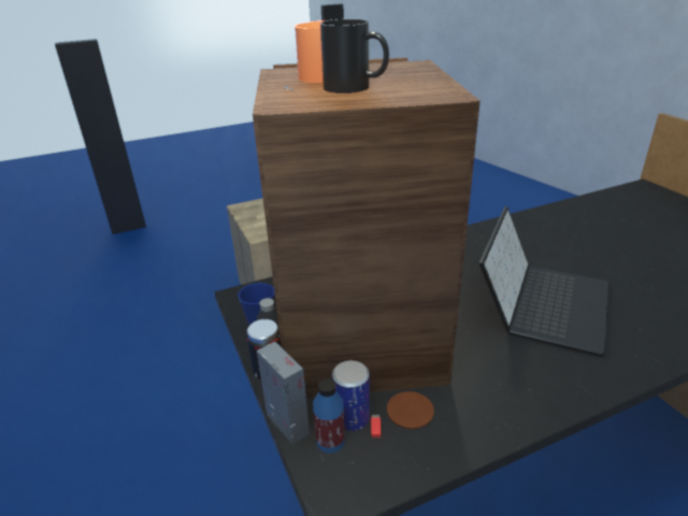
Question: Does pixel x=383, y=68 fall at a range of less than 300 mm from the camera? (yes/no)
Answer: no

Question: Give me the range from the camera to the box seen at x=284, y=391. Tell me briefly.
Answer: It's roughly 884 mm from the lens.

Question: Depth of the bottle seen at x=329, y=417 from the viewer? Tell me briefly.
Answer: 883 mm, roughly.

Question: Which of these is closer to the viewer: the mug seen at x=348, y=55 or the laptop seen at x=543, y=297? Tell me briefly.
Answer: The mug is the nearer one.

Question: Tell me how far into the scene pixel x=415, y=300 sits, measured from the camera. Tell me briefly.
Answer: The depth is 942 mm.

Question: Work out how far the laptop seen at x=543, y=297 is from the mug seen at x=348, y=55. Tell me briefly.
Answer: I'd say 801 mm.

Question: Find the distance between pixel x=455, y=353 and the camera. Tell me briefly.
Answer: About 1143 mm from the camera.

